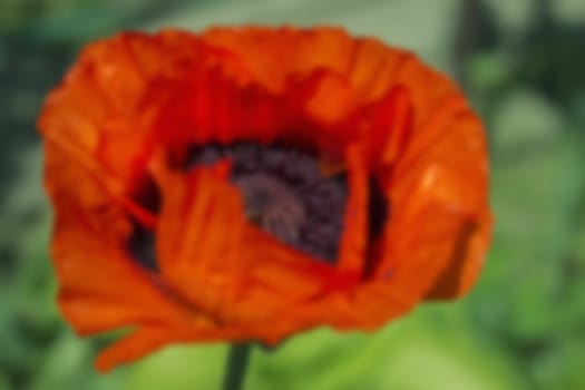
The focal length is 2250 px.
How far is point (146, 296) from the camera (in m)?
0.489
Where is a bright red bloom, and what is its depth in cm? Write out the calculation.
Position in the image: (210, 212)
Endpoints: (49, 192), (487, 175)
Apparent span = √((487 - 49)² + (192 - 175)²) = 438 px
True span ≈ 10.1 cm
Depth = focal length × true span / apparent span = 2250 × 10.1 / 438 = 51.9 cm
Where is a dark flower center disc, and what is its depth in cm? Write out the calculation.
Position in the image: (273, 197)
Endpoints: (137, 224), (347, 197)
Apparent span = √((347 - 137)² + (224 - 197)²) = 212 px
True span ≈ 5.1 cm
Depth = focal length × true span / apparent span = 2250 × 5.1 / 212 = 54.1 cm
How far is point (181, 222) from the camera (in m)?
0.494
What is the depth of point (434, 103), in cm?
52.7
